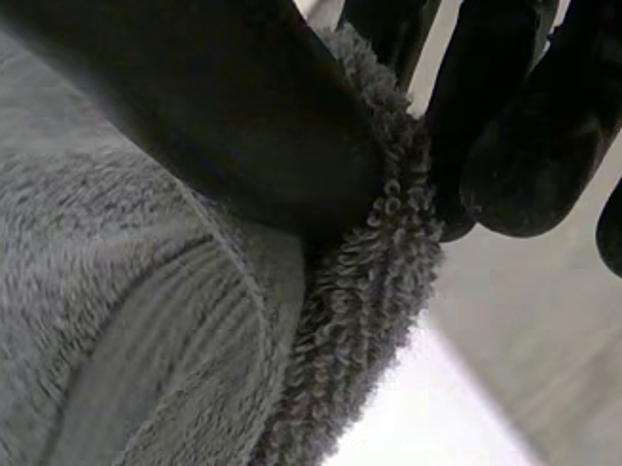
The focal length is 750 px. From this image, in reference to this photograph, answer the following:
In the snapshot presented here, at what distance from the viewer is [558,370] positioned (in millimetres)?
698

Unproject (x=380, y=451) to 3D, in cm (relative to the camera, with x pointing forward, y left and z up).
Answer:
(55.9, -5.2, -16.7)

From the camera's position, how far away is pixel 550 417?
0.69 metres

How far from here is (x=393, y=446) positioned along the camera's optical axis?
57.5 cm

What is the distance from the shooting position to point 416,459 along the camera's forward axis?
0.58 meters

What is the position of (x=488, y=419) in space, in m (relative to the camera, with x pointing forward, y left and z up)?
(0.694, -0.170, -0.180)

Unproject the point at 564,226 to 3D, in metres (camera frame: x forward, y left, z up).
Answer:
(0.722, -0.252, 0.007)

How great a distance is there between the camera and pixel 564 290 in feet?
2.33

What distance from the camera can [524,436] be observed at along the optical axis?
2.320 ft

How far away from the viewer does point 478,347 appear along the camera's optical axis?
0.76 metres

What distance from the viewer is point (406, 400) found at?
2.108 feet

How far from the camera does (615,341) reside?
26.24 inches
